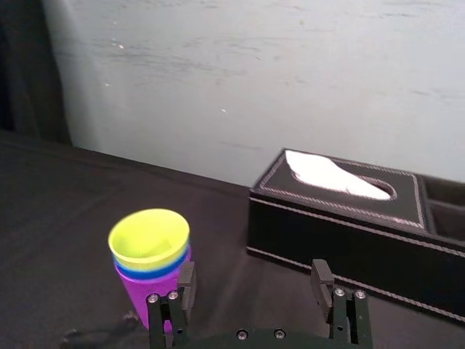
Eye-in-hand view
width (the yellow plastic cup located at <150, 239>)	6 centimeters.
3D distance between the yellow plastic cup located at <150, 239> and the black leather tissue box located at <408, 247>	24 centimeters.
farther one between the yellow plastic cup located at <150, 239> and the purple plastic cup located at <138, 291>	The yellow plastic cup.
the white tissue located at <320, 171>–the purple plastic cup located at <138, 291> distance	22 centimeters.
